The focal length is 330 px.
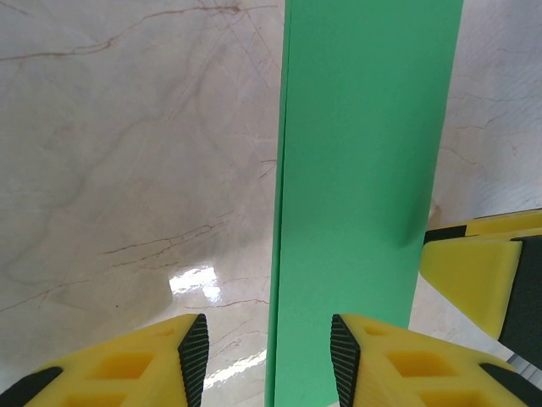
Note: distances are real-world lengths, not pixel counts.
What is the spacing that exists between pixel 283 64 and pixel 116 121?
54 mm

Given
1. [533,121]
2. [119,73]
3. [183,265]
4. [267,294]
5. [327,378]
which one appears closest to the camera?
[119,73]

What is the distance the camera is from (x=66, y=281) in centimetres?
8.3

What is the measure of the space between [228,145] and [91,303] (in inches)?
2.27

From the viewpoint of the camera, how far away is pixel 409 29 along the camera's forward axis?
13.5 cm

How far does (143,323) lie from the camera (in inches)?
3.86

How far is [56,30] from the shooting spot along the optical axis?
0.231 feet

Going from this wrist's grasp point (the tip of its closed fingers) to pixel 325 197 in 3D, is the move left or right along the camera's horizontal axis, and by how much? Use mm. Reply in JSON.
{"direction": "right", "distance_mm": 22}

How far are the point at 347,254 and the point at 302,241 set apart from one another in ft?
0.095

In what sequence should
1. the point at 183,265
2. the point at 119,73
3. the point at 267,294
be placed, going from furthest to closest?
the point at 267,294 > the point at 183,265 > the point at 119,73

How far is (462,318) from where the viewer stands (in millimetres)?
245

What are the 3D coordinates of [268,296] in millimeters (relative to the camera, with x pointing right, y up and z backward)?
(1, -34, -125)

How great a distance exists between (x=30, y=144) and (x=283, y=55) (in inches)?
2.90

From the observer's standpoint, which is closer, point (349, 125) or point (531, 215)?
point (349, 125)

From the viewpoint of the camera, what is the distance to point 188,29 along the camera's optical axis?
3.38 inches

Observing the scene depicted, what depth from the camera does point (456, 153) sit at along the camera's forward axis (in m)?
0.181

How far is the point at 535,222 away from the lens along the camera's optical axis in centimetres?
15.6

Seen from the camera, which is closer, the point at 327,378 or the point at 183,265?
the point at 183,265

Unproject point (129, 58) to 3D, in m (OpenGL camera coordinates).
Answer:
(-0.033, 0.035, -0.080)

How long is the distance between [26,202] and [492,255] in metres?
0.141

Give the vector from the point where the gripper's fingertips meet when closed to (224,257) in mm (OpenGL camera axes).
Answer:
(-14, 18, -16)

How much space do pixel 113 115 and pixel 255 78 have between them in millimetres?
43

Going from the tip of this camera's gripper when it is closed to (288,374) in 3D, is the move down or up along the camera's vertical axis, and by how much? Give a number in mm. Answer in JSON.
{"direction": "down", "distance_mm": 37}

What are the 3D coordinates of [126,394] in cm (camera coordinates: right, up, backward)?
(-2.3, -3.2, -5.5)

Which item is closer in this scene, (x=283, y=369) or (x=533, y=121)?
(x=283, y=369)

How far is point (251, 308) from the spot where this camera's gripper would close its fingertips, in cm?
2.9

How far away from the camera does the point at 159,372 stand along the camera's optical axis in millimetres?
60
